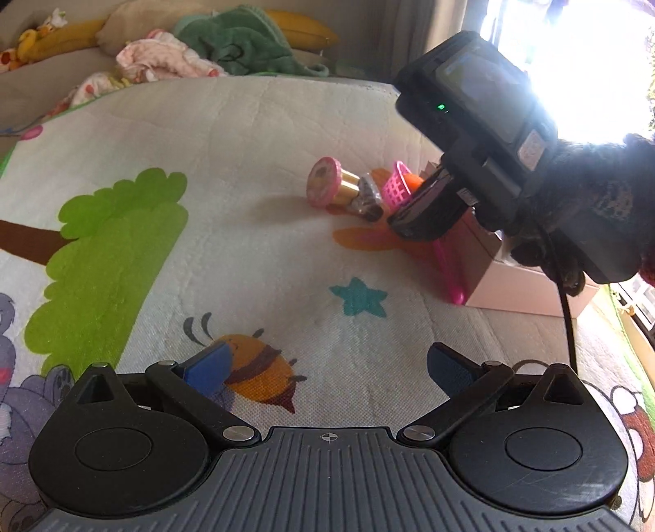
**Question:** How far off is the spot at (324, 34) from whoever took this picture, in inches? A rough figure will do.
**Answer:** Maybe 32 inches.

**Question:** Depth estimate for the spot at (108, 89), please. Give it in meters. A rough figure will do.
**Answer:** It's roughly 0.49 meters from the lens.

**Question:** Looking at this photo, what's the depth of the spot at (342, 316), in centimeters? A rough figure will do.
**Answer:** Roughly 21 centimeters from the viewpoint.

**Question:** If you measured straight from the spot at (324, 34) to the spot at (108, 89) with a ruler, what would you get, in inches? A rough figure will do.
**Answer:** 28 inches

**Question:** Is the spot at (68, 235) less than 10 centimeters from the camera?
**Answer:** No

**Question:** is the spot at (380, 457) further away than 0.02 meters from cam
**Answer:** Yes

